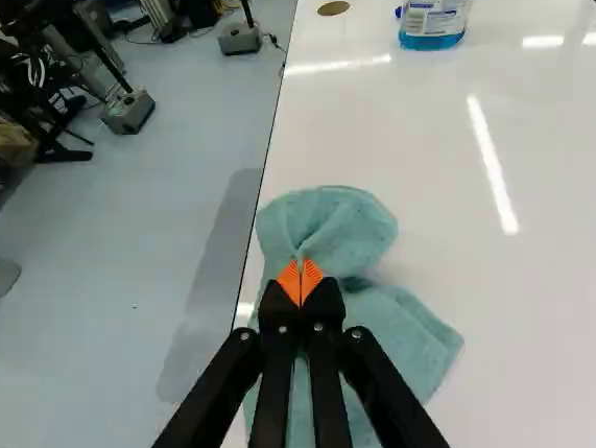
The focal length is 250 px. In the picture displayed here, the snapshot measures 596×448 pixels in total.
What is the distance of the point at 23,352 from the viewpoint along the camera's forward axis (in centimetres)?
112.8

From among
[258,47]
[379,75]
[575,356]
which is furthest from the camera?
[258,47]

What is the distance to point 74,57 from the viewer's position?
2.032 metres

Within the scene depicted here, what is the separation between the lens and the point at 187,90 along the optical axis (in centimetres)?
210.2

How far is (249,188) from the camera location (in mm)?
1370

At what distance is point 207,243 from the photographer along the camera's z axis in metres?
1.246

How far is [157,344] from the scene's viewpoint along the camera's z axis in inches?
40.76

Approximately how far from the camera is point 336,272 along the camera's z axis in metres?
0.198

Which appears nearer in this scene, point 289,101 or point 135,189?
point 289,101

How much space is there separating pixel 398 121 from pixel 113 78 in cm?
306.2

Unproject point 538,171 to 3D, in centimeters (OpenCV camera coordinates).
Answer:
(27.1, -5.9, 27.6)

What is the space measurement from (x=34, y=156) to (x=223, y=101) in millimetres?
1653

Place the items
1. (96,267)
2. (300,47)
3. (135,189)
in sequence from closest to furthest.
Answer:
(300,47) < (96,267) < (135,189)

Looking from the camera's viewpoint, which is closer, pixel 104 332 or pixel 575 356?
pixel 575 356

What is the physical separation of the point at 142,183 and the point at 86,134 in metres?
1.051

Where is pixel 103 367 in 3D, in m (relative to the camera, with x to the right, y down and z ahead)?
(-0.821, 0.605, 1.027)

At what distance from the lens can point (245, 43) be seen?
213.3 cm

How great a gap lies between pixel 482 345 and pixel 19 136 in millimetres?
3376

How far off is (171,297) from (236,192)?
612 millimetres

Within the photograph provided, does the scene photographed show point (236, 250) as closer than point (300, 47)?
No

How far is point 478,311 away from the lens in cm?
21.5

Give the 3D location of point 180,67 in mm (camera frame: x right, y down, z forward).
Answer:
(-1118, -1482, 2366)

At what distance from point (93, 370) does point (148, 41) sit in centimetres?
347.8
